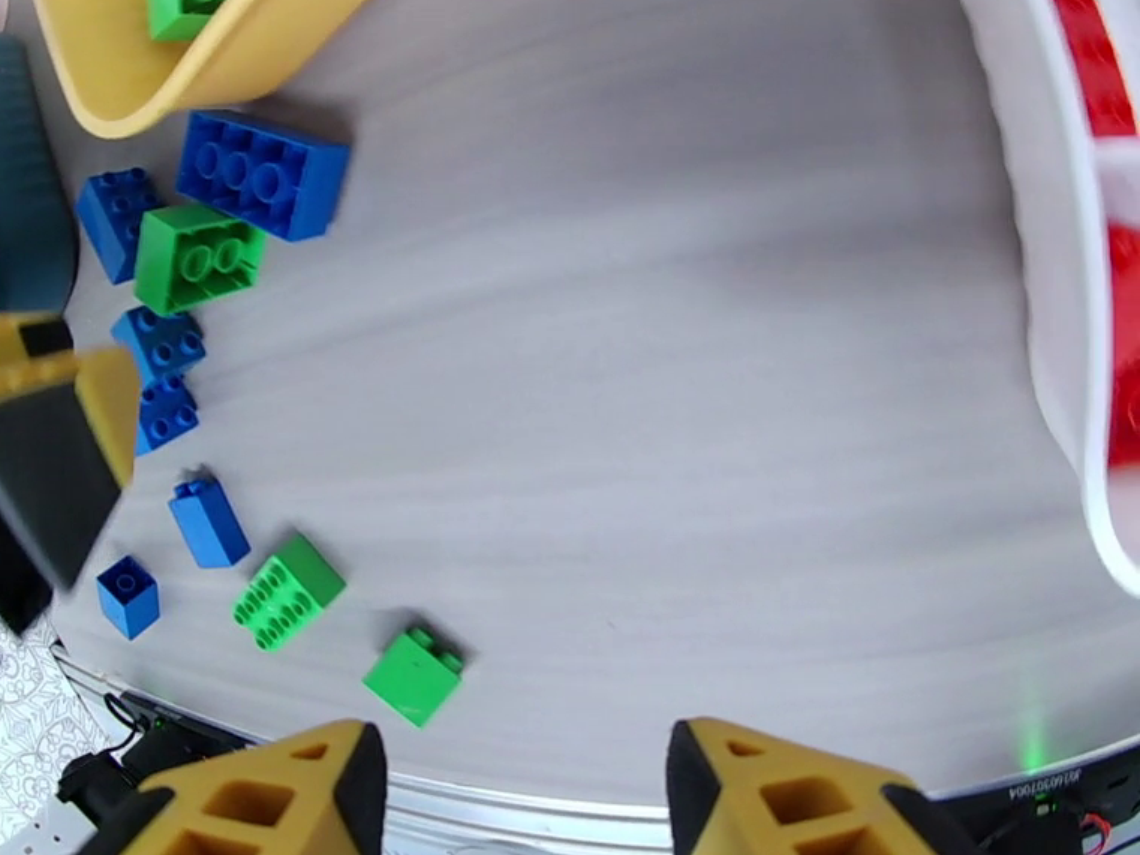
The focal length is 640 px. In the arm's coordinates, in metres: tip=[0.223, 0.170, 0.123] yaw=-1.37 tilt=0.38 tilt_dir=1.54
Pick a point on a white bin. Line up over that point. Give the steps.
White bin: at (1043, 262)
Going straight down, the gripper lands at: (680, 468)
Error right in the image ≈ 0.103 m
Error up in the image ≈ 0.076 m
Image right, in the arm's axes = (cos(yaw), sin(yaw)) = (cos(-1.37), sin(-1.37)) = (0.199, -0.980)
Image up, in the arm's axes = (-sin(yaw), cos(yaw)) = (0.980, 0.199)
Move = error right × image right + error up × image up = 0.103 × (0.199, -0.980) + 0.076 × (0.980, 0.199) = (0.095, -0.086) m
New position = tip + move = (0.223, 0.170) + (0.095, -0.086) = (0.318, 0.084) m
Length of the move = √(0.095² + (-0.086)²) = 0.128 m
Lined up already (within 0.02 m)? 0.128 ≥ 0.02, so no
